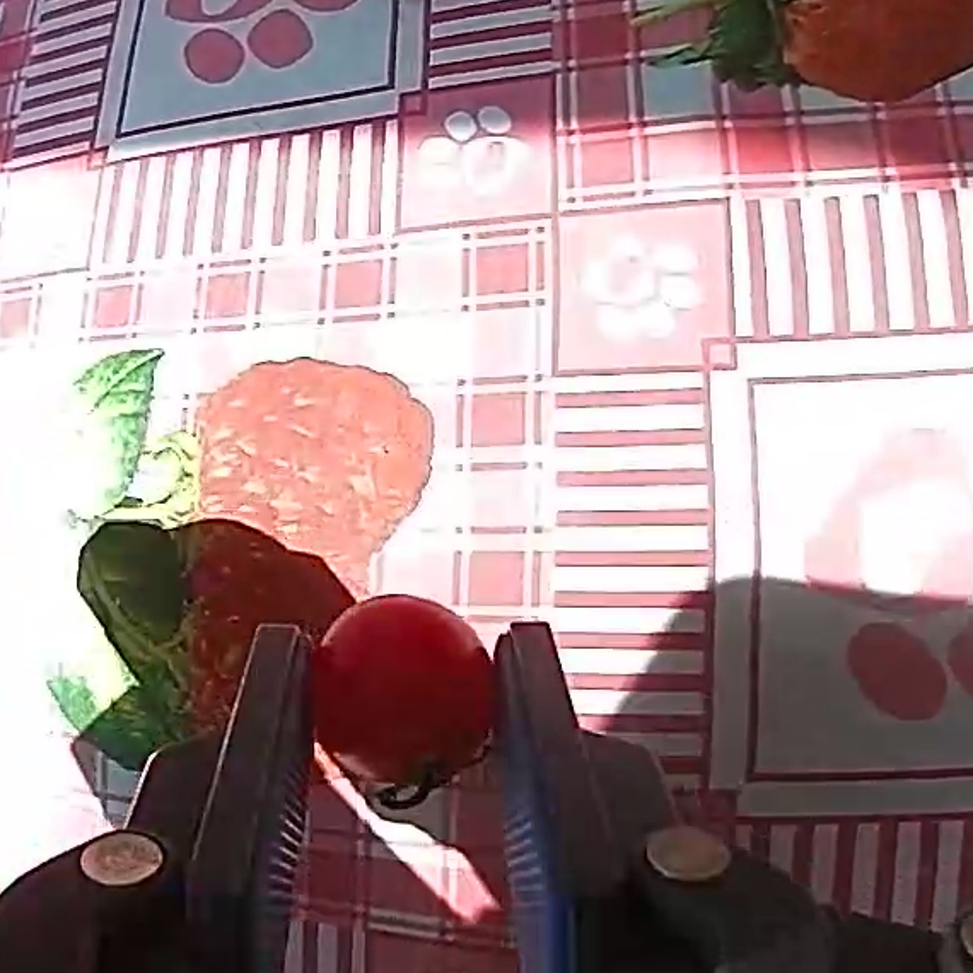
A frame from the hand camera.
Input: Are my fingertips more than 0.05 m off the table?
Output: no
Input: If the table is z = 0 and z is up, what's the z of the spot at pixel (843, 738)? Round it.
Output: approximately 0.00 m
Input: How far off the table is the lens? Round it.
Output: approximately 0.16 m
